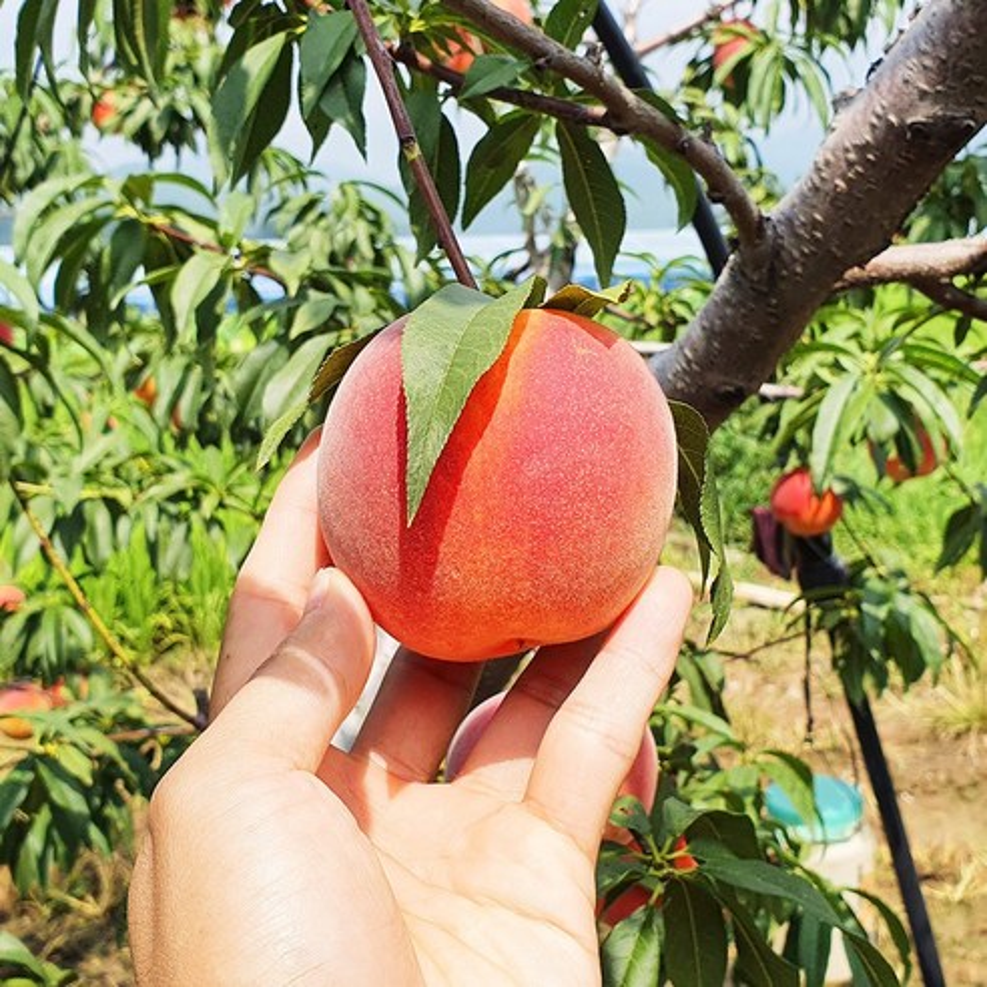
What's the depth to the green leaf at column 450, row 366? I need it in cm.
43.3
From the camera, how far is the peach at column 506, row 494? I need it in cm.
46.8
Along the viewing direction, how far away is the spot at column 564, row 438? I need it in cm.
47.1
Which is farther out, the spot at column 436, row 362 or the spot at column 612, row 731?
spot at column 612, row 731
